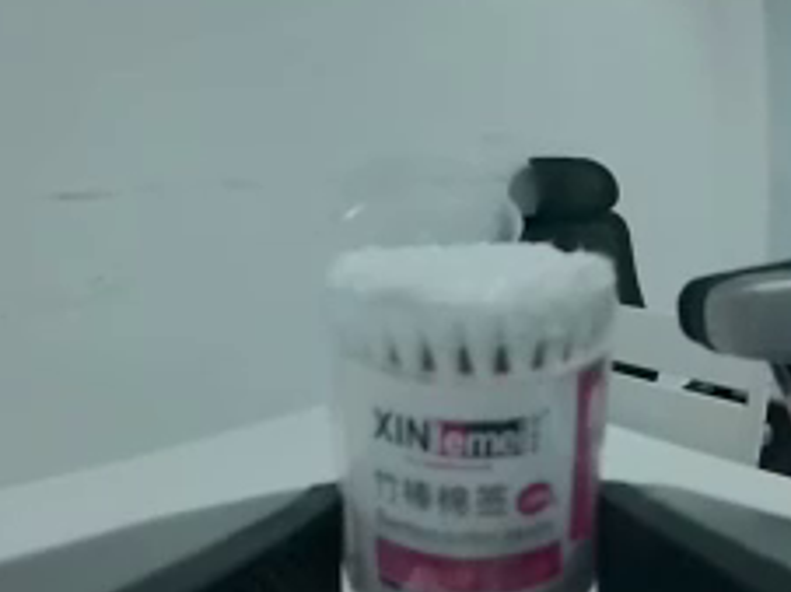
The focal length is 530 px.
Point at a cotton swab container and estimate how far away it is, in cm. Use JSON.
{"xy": [474, 492], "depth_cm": 7.9}
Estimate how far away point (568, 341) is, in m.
0.081
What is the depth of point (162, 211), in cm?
75.5
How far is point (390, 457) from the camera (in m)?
0.081
